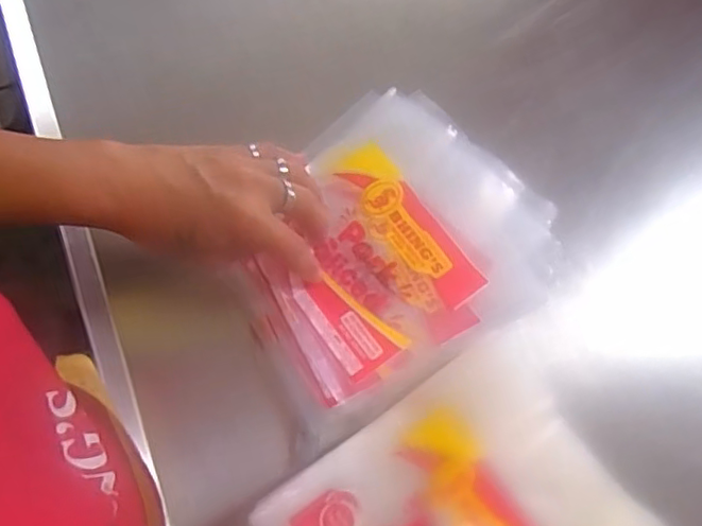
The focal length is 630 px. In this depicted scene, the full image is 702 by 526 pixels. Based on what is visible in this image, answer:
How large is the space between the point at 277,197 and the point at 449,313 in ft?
0.447

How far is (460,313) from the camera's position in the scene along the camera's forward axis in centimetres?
41.1

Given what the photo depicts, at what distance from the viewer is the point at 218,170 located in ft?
1.180

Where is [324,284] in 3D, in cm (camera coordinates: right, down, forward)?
(-1.7, 1.4, 41.5)

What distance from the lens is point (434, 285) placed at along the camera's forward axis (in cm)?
41.9

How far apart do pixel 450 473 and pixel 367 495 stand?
49 millimetres

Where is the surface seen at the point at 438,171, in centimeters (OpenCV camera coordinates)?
(6.2, -6.5, 44.7)

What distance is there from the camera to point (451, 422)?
36.9 centimetres

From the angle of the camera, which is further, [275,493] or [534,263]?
[534,263]

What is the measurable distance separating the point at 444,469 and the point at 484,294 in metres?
0.119

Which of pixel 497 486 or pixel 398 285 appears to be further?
pixel 398 285

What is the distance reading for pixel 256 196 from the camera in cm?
35.6

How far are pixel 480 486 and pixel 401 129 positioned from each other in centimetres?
24.6

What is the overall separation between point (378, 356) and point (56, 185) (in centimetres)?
21.2

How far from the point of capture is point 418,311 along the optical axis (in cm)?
41.5

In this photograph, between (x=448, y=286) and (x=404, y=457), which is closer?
(x=404, y=457)

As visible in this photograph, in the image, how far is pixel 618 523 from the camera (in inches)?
13.70

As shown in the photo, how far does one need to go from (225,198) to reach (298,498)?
6.92 inches

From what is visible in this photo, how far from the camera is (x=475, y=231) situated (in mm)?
439

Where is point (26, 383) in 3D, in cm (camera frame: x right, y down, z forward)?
(-12.6, 4.7, 24.6)

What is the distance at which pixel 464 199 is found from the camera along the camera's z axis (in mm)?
442
